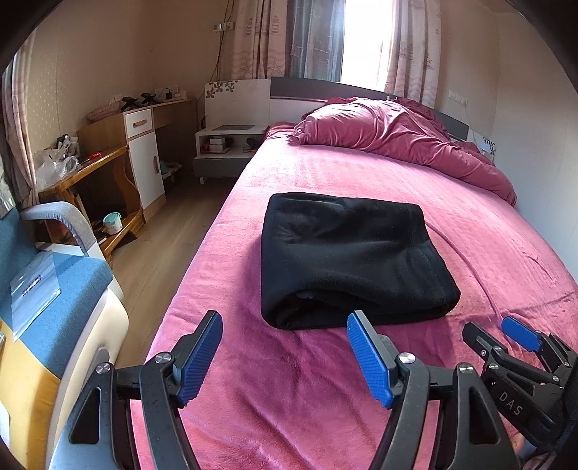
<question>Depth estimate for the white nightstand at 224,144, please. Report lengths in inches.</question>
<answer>Around 55.0 in.</answer>
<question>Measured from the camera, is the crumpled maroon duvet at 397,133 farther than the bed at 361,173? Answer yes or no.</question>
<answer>Yes.</answer>
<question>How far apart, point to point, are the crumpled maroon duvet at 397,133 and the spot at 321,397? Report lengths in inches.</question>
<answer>Around 43.3 in.</answer>
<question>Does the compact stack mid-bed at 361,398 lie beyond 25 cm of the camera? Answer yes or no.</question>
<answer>No.</answer>
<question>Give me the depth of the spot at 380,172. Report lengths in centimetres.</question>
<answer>Around 67.8 cm.</answer>
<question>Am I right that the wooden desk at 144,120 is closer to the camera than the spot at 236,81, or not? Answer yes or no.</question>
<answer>Yes.</answer>
